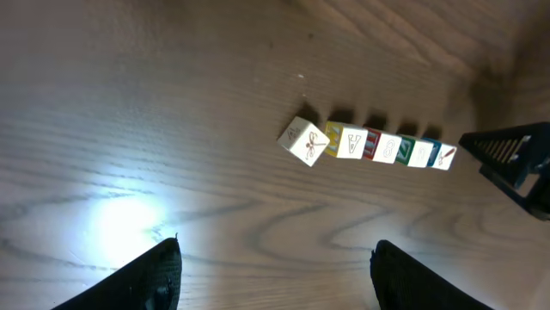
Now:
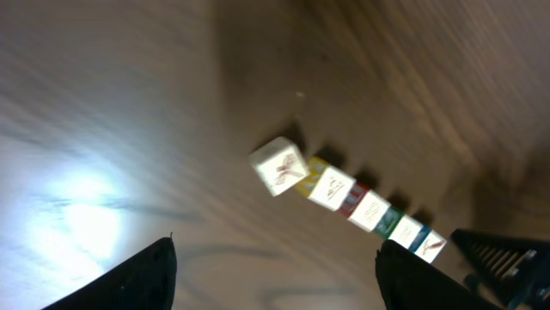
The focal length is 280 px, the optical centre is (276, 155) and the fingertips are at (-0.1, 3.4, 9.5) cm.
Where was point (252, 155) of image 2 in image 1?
[280, 140]
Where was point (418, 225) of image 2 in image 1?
[429, 143]
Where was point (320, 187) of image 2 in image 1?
[343, 145]
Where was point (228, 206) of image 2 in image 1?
[274, 184]
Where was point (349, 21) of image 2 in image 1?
out of view
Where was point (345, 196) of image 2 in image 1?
[364, 145]
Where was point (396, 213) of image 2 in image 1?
[409, 141]
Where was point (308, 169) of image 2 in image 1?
[328, 134]
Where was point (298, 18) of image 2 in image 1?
[279, 12]
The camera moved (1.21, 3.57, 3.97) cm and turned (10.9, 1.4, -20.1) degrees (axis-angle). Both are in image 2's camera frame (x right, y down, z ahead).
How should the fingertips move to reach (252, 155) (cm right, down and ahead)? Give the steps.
In image 1: (280, 140)
Lens distortion: small
Corrected for the turn = (280, 140) rotated by (-10.9, -1.4, 20.1) degrees = (269, 194)
Parallax in y = 194 - 155 = 39 px
Pixels from centre = 194 - 155 = 39 px
Depth = (focal length × move down - pixels from centre × move ahead) / parallax = (280 × 3.57 - 39 × 3.97) / 39 = (999.6 - 154.83) / 39 = 844.77 / 39 = 21.7 cm
Right of the camera = (x - centre x) × depth / focal length = (252 - 276) × 21.7 / 280 = -1.9 cm
Down from the camera = (y - centre y) × depth / focal length = (155 - 155) × 21.7 / 280 = 0.0 cm
From the fingertips = (right, down, depth) - fingertips = (-1.9, 0.0, 21.7) - (-0.1, 3.4, 9.5) = (-1.8, -3.4, 12.2) cm
Is that point where the fingertips would close? no
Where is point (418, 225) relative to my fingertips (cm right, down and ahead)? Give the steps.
In image 1: (429, 143)
Lens distortion: small
Corrected for the turn = (429, 143) rotated by (-10.9, -1.4, 20.1) degrees = (410, 249)
Parallax in y = 249 - 225 = 24 px
Pixels from centre = 249 - 155 = 94 px
Depth = (focal length × move down - pixels from centre × move ahead) / parallax = (280 × 3.57 - 94 × 3.97) / 24 = (999.6 - 373.18) / 24 = 626.42 / 24 = 26.1 cm
Right of the camera = (x - centre x) × depth / focal length = (418 - 276) × 26.1 / 280 = 13.2 cm
Down from the camera = (y - centre y) × depth / focal length = (225 - 155) × 26.1 / 280 = 6.5 cm
From the fingertips = (right, down, depth) - fingertips = (13.2, 6.5, 26.1) - (-0.1, 3.4, 9.5) = (13.3, 3.1, 16.6) cm
Is that point where the fingertips would close? no
